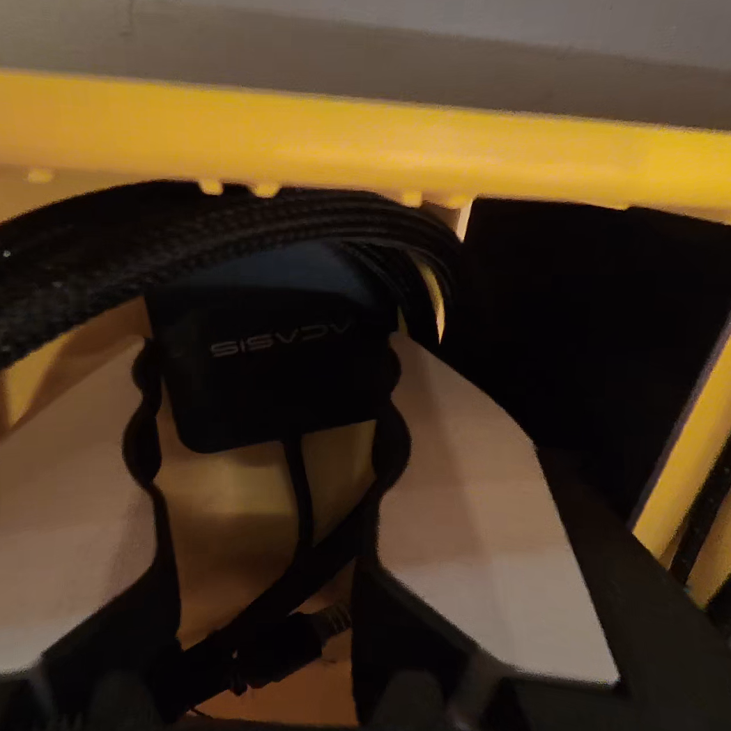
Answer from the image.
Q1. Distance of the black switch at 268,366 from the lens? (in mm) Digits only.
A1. 135

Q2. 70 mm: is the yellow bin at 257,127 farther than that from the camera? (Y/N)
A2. N

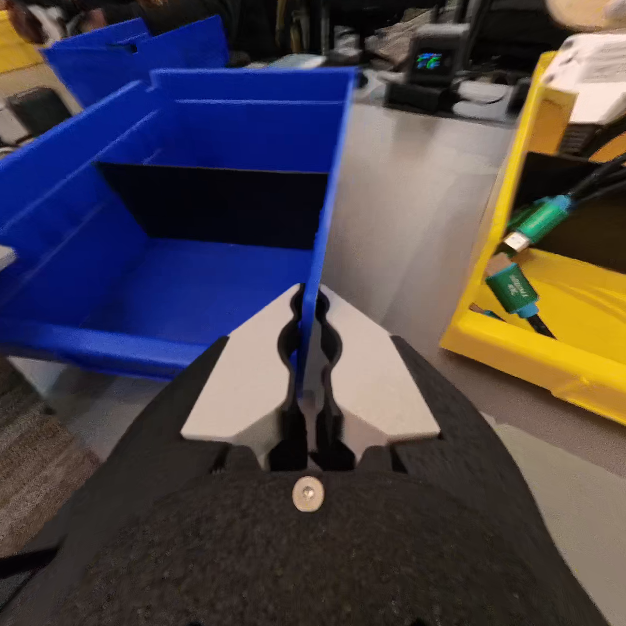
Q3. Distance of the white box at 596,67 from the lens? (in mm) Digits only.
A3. 213

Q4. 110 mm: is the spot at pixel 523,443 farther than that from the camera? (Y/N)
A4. Y

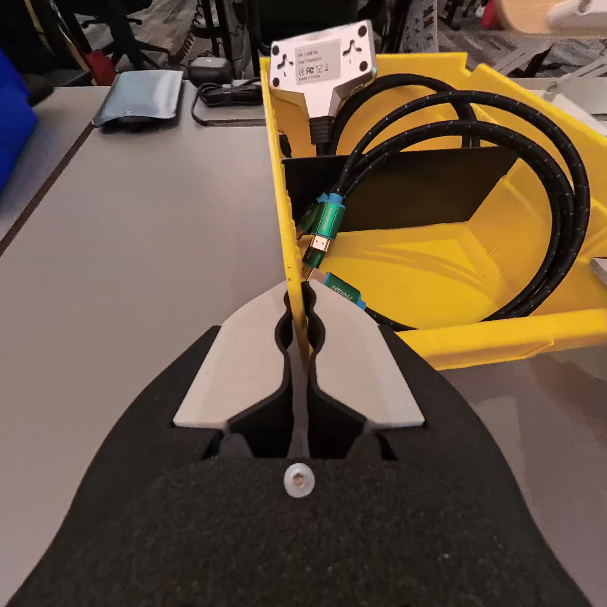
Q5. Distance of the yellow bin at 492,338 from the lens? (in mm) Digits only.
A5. 142

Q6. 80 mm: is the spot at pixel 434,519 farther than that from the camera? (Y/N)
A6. N

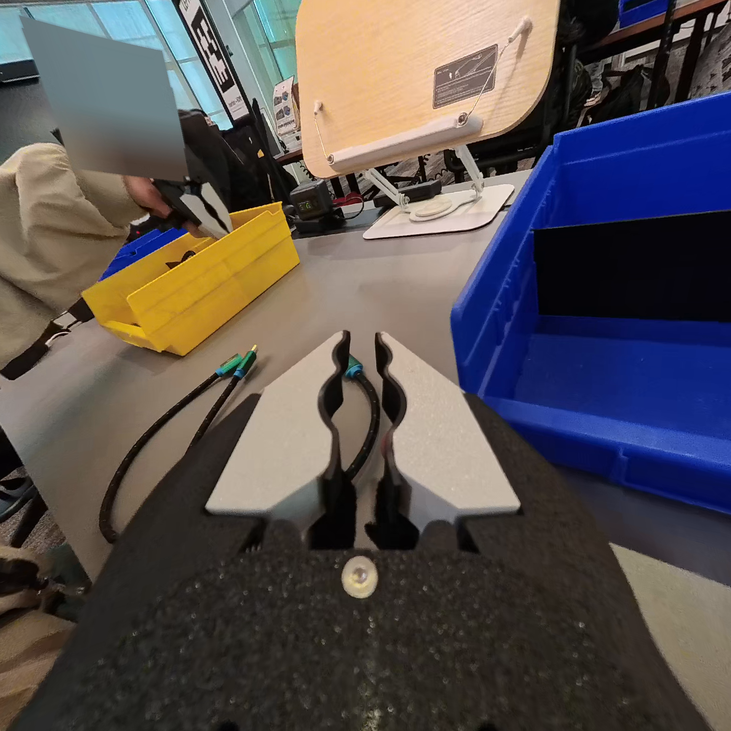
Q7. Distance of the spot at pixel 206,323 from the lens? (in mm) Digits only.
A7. 447

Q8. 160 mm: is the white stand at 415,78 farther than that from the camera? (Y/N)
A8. Y

